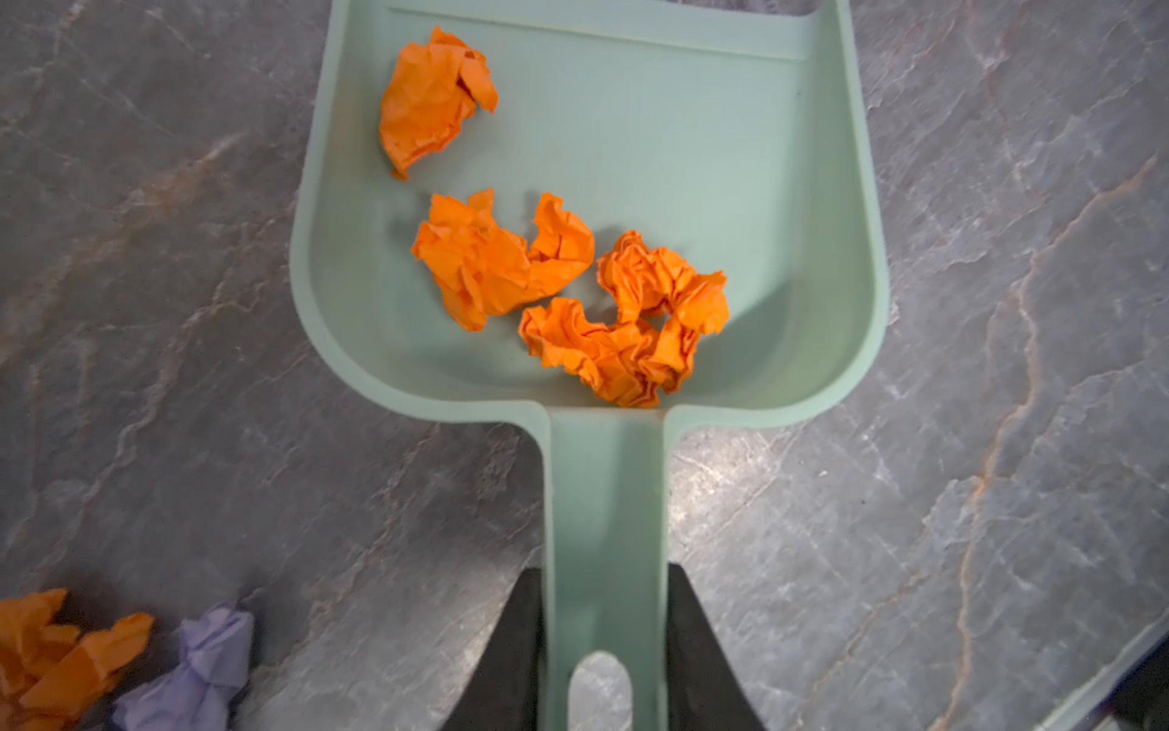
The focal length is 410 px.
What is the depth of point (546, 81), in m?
0.130
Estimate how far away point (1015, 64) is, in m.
0.148
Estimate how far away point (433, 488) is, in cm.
12.4
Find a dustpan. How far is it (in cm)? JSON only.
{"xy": [684, 117], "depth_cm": 13.2}
